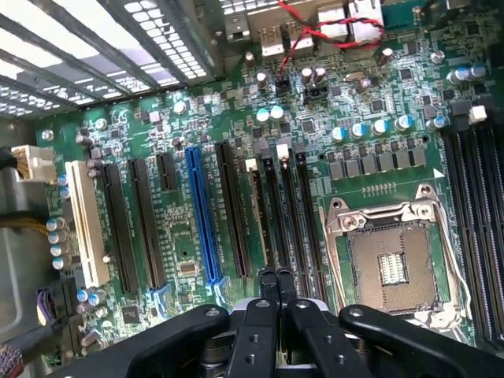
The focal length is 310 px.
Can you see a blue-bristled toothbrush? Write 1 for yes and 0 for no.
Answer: 0
